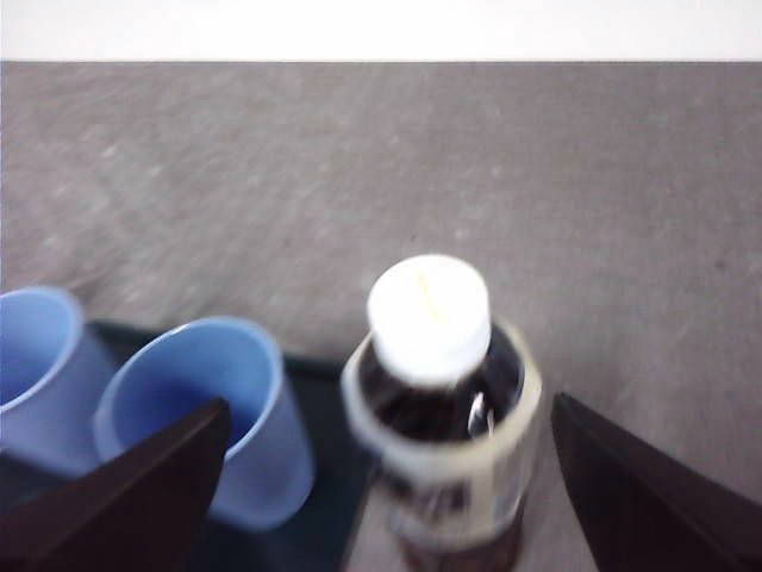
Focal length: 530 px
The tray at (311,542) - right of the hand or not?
no
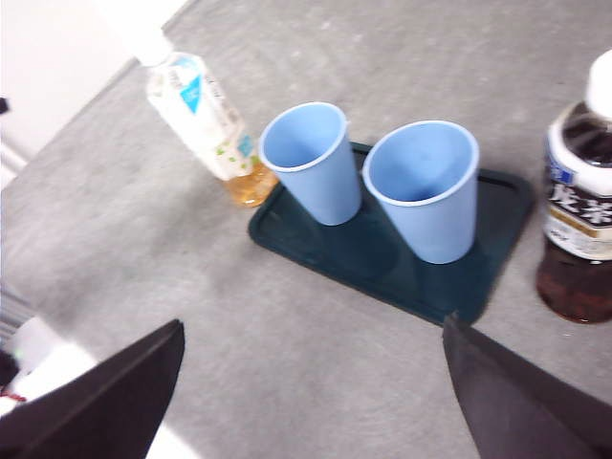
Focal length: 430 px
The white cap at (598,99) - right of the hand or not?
yes
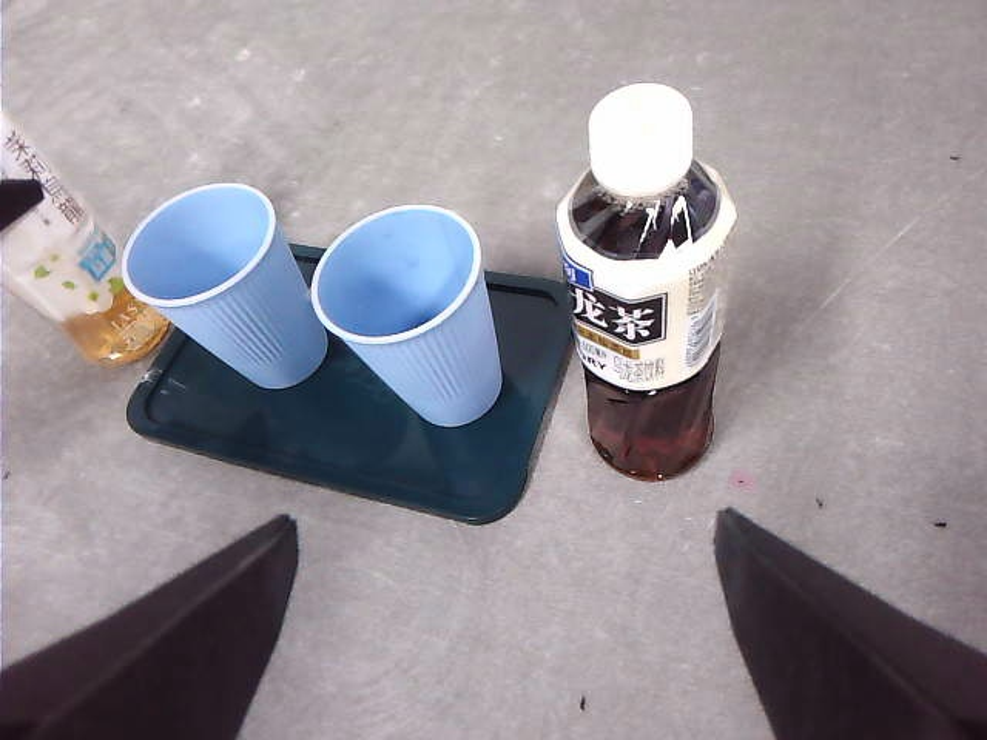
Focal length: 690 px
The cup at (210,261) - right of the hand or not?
no
